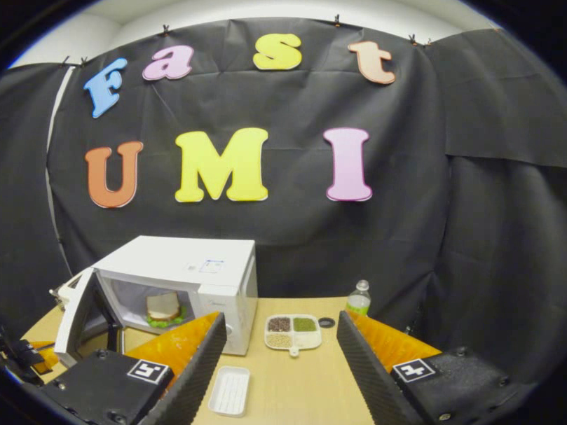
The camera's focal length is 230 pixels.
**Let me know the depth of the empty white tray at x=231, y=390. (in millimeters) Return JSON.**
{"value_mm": 330}

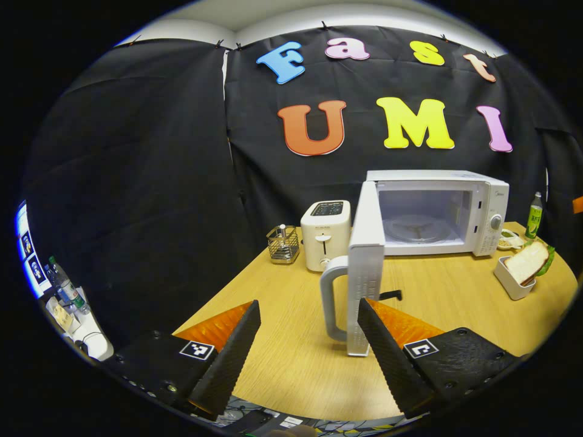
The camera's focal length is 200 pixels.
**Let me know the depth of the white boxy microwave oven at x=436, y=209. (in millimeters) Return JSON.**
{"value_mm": 523}

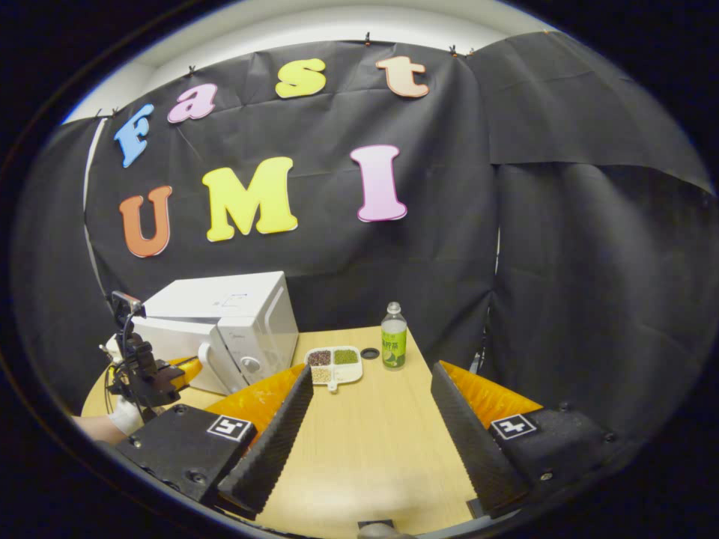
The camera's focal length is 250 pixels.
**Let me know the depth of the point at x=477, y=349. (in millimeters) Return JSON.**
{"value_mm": 1023}

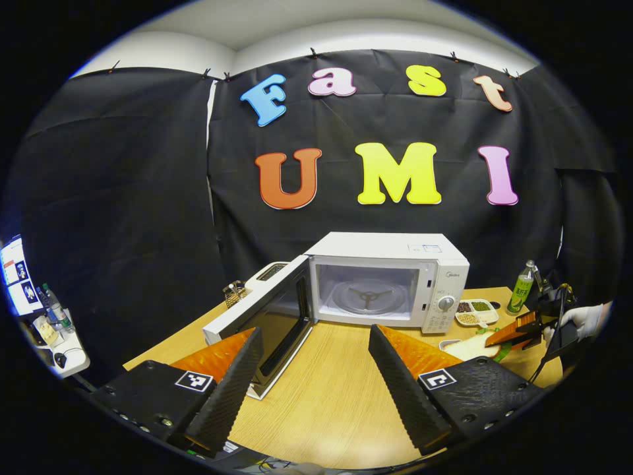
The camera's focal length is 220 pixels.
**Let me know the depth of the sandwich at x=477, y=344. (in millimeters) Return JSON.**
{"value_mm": 290}

